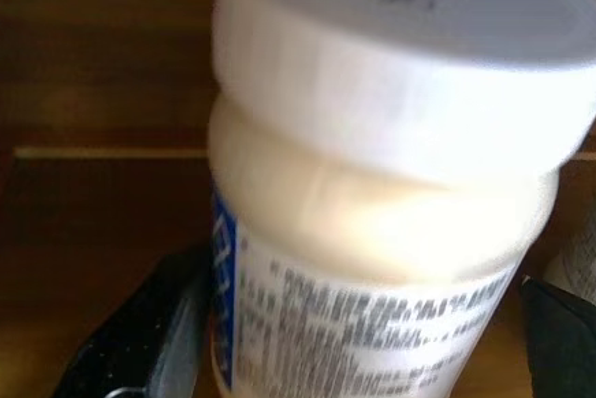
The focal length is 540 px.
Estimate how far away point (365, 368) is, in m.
0.09
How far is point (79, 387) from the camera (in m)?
0.07
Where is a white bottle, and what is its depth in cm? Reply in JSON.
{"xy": [414, 74], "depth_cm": 5.9}
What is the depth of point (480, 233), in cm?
7.6
